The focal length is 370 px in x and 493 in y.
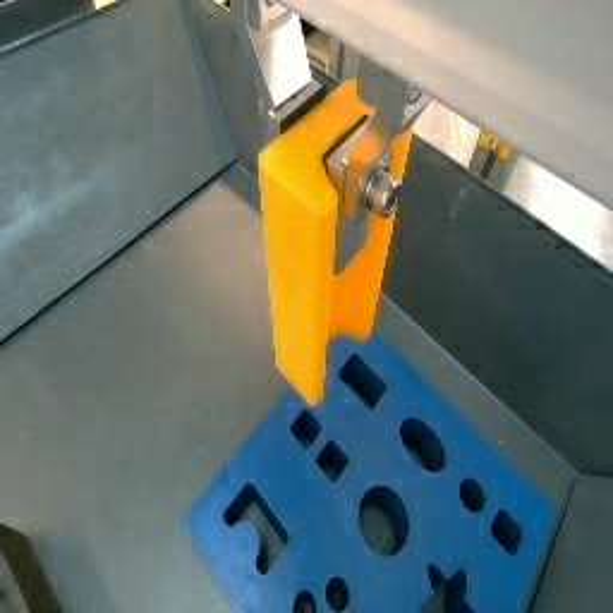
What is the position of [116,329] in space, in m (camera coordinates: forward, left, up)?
(0.444, 0.219, -0.021)

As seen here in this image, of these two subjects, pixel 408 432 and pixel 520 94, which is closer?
pixel 520 94

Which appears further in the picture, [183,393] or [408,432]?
[183,393]

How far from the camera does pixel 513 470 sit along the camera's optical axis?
337 mm

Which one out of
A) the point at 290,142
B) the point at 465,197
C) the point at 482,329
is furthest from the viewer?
the point at 482,329

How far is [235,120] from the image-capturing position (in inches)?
21.45

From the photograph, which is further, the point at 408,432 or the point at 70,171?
the point at 70,171

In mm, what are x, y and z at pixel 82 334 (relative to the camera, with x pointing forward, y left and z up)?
(439, 257, -25)

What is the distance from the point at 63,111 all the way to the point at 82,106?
2.1 centimetres

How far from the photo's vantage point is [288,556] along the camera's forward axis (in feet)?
0.981

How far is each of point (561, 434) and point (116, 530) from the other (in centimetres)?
45.1

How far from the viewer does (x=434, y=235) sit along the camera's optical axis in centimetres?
40.8

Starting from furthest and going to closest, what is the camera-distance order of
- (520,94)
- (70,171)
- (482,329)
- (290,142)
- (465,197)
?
(70,171), (482,329), (465,197), (290,142), (520,94)

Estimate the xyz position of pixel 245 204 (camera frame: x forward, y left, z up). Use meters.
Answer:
(0.547, 0.079, 0.111)

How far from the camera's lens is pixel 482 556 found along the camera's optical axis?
0.998 ft

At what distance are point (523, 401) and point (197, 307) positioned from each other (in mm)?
382

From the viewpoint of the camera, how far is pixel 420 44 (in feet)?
0.229

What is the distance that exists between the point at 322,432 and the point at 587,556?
244mm

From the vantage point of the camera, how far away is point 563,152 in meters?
0.062

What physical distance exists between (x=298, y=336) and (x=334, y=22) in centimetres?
9.7

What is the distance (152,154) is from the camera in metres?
0.498

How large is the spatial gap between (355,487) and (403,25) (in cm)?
30.1

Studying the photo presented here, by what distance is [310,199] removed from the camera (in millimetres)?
112
